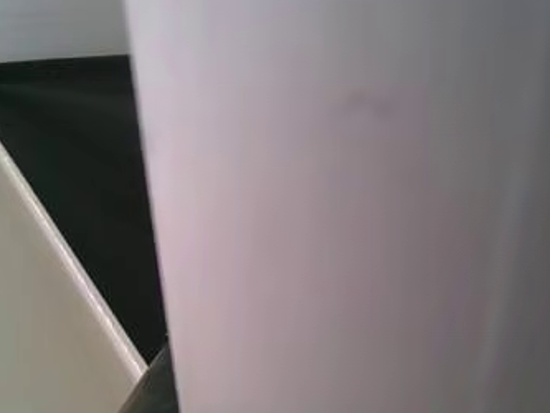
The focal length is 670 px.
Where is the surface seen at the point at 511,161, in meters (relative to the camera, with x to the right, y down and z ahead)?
(0.016, -0.003, 0.045)

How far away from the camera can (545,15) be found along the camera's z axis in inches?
1.63

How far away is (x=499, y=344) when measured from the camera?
4.9cm

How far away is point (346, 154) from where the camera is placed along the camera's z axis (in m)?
0.049

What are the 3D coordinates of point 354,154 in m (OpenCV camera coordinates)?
(0.006, -0.004, 0.049)

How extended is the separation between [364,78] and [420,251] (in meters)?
0.013

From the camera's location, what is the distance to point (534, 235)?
46 millimetres

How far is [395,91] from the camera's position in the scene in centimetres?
4.6

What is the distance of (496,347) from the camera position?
0.049m

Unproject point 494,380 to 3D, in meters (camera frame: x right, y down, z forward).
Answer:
(0.017, 0.014, 0.050)

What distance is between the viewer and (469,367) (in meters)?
0.050

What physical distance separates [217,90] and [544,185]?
25mm

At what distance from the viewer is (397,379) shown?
5.3cm

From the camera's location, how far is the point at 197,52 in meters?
0.053

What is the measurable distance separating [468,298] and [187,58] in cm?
2.8
